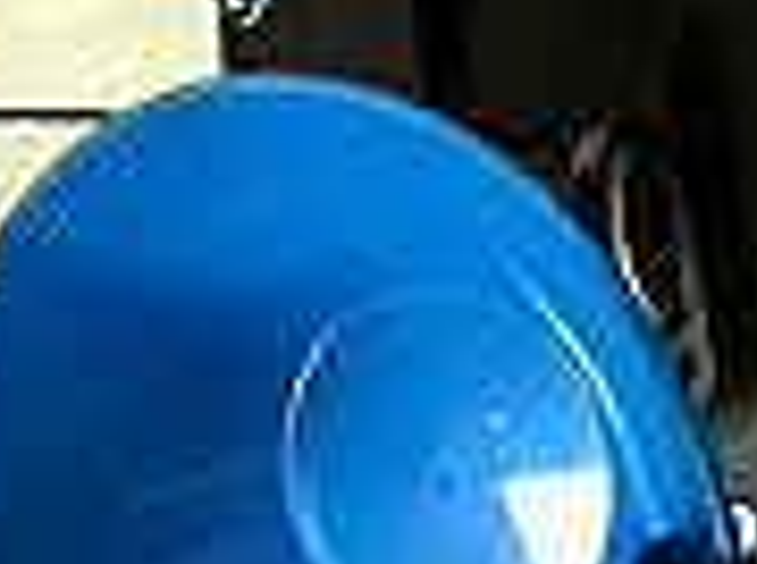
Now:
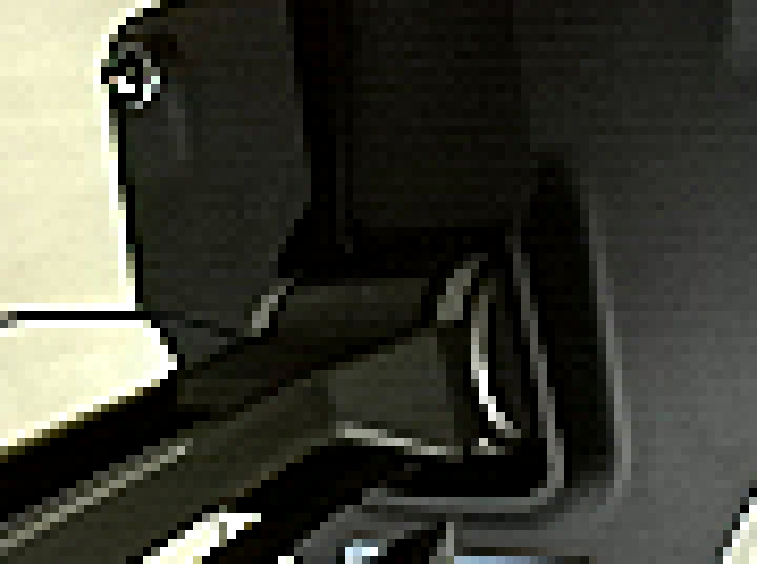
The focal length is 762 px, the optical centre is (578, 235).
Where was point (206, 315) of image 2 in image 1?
hidden
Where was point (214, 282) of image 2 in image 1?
hidden
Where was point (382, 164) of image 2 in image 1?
[496, 64]
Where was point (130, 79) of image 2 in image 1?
out of view
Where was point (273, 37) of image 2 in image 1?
out of view
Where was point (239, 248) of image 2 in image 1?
hidden
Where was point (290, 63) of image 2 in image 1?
out of view
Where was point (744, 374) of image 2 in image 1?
out of view
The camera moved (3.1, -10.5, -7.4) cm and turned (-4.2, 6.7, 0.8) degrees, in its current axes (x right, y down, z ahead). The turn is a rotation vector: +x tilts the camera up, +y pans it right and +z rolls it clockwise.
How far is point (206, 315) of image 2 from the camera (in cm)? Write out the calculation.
Match in image 1: hidden, so can't triangulate
Depth ≈ 65.1 cm
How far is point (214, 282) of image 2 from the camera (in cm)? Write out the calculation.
Match in image 1: hidden, so can't triangulate
Depth ≈ 64.7 cm
